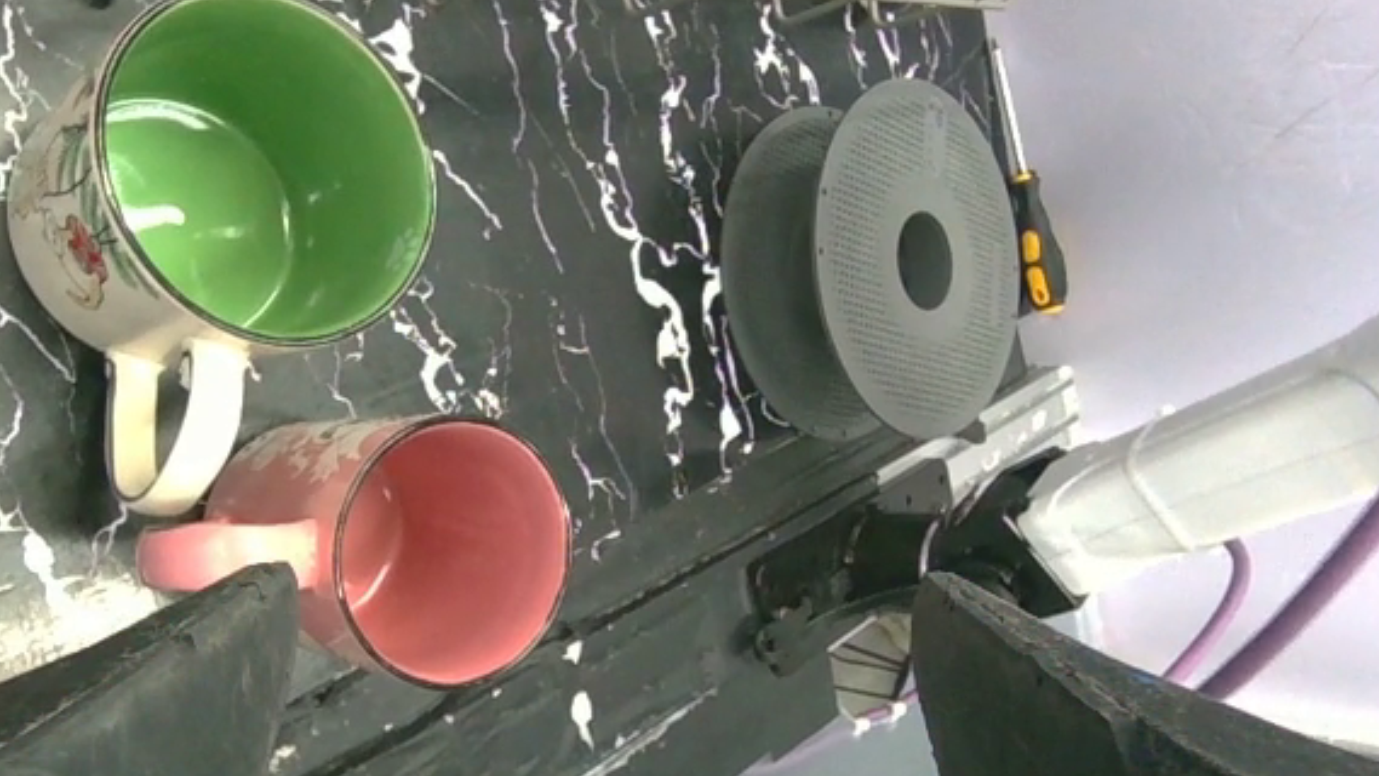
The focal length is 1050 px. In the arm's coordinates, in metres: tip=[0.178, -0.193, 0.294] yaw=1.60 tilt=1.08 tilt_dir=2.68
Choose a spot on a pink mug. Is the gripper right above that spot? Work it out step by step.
Pink mug: at (410, 515)
Spot straight below the gripper: (150, 534)
Error right in the image ≈ 0.120 m
Error up in the image ≈ 0.001 m
Image right, in the arm's axes = (cos(yaw), sin(yaw)) = (cos(1.60), sin(1.60)) = (-0.029, 1.000)
Image up, in the arm's axes = (-sin(yaw), cos(yaw)) = (-1.000, -0.029)
Move = error right × image right + error up × image up = 0.120 × (-0.029, 1.000) + 0.001 × (-1.000, -0.029) = (-0.004, 0.120) m
New position = tip + move = (0.178, -0.193) + (-0.004, 0.120) = (0.174, -0.073) m
Distance to move = √((-0.004)² + 0.120²) = 0.120 m
Lined up (within 0.02 m)? 0.120 ≥ 0.02, so no
